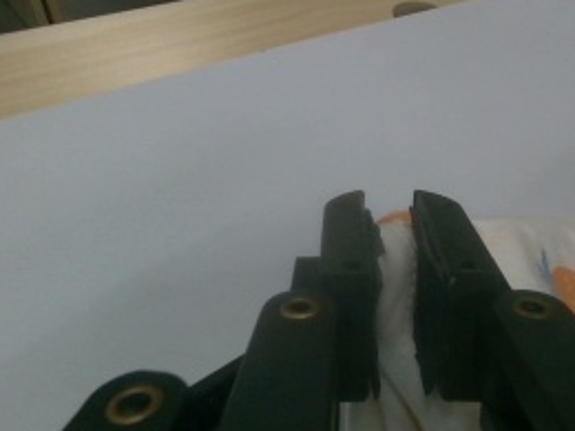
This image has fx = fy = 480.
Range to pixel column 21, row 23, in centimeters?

Its depth is about 138.4cm.

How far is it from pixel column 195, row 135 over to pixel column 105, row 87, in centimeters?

Looks like 8.4cm.

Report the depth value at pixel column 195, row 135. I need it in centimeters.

21.8cm.

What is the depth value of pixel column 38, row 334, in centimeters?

15.8cm.

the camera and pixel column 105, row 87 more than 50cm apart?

No.

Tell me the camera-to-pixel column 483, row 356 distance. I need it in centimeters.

Maybe 7.1cm.

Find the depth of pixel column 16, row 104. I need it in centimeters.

Approximately 25.5cm.

